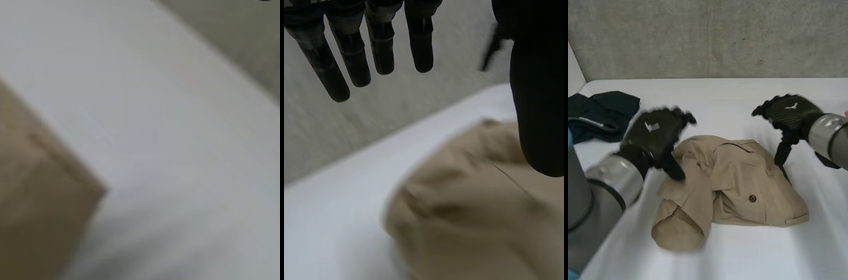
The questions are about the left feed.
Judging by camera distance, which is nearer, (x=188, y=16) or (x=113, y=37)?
(x=113, y=37)

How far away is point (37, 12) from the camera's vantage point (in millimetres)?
515

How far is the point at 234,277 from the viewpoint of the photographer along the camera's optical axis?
34.0cm

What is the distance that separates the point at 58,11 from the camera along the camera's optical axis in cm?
54.4

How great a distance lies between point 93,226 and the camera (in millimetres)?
311

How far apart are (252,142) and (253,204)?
0.114 meters

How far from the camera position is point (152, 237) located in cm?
33.0

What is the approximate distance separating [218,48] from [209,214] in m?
0.391

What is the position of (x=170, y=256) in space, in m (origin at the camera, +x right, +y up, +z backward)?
(0.021, -0.080, -0.324)

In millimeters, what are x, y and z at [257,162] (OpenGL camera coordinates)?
(120, -23, -494)

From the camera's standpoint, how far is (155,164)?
1.305ft

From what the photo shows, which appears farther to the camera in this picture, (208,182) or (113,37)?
(113,37)

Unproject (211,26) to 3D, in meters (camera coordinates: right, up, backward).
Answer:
(0.105, 0.168, -0.717)

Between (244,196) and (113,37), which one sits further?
(113,37)

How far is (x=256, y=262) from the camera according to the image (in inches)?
14.37

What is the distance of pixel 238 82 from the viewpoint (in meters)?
0.655

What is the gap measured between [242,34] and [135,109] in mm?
304

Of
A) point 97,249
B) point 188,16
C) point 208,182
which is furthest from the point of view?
point 188,16

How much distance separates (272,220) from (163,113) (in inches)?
5.64

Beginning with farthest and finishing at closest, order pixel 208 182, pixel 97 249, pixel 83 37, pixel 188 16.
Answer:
pixel 188 16
pixel 83 37
pixel 208 182
pixel 97 249

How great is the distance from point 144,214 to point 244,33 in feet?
1.398

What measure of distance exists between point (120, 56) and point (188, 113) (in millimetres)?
103

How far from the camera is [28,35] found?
0.464 meters
